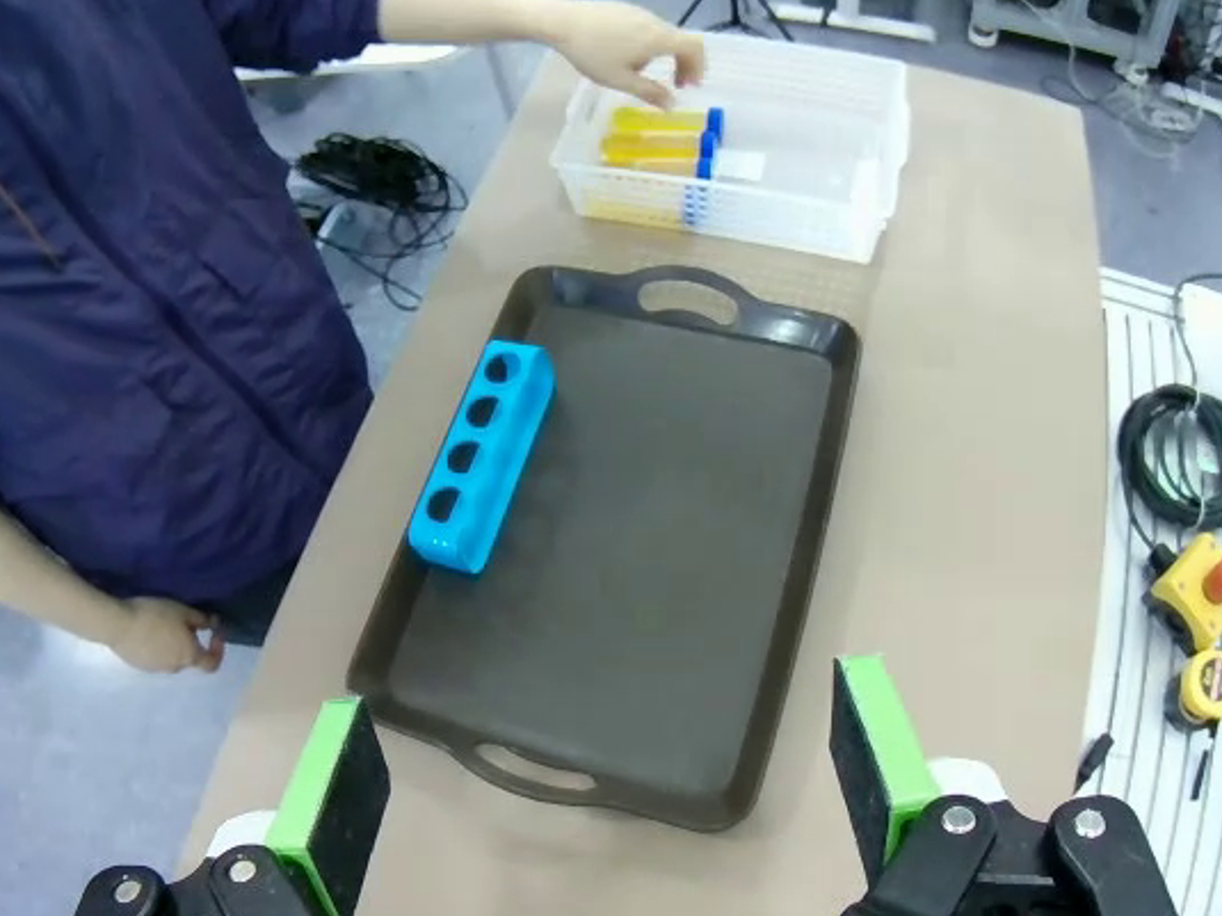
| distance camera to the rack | 0.576 metres. |
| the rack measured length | 0.175 metres. |
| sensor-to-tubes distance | 0.719 metres. |
